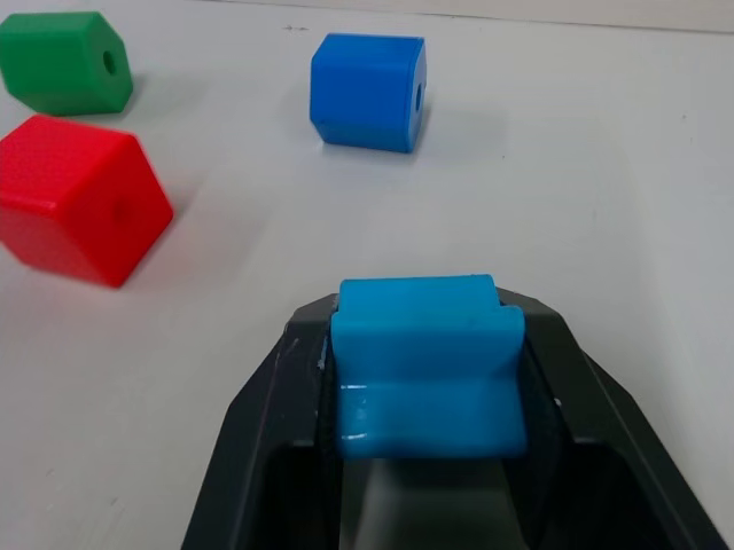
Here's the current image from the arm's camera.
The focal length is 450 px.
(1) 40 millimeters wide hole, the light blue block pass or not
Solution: yes
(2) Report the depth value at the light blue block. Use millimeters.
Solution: 69 millimeters
